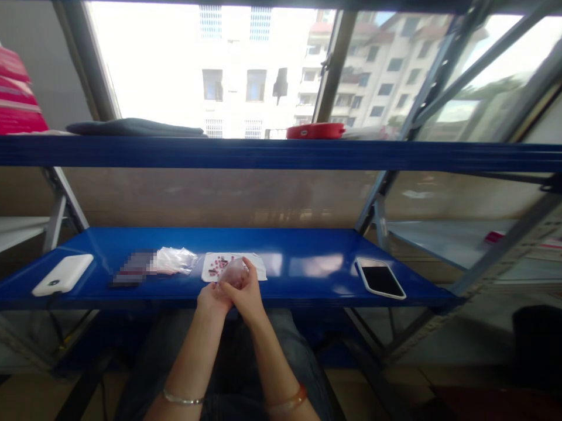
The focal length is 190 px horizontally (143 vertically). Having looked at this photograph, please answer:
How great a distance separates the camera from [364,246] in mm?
881

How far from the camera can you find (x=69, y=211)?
54.2 cm

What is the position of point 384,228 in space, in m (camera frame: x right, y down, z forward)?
(0.358, 0.089, 0.794)

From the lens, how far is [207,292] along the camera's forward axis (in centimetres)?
33.0

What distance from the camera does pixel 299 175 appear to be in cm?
91.8

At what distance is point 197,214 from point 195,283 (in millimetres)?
693

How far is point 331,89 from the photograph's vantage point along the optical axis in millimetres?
782

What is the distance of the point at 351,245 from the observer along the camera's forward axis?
90.7cm

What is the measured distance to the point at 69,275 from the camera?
0.336 metres

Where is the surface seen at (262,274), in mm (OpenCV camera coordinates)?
(-51, 224, 491)

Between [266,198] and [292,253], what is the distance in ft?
1.356

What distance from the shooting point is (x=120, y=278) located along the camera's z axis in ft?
1.213

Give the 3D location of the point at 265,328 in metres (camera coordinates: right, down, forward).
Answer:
(-0.025, 0.250, 0.298)

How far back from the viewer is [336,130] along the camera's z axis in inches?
11.44
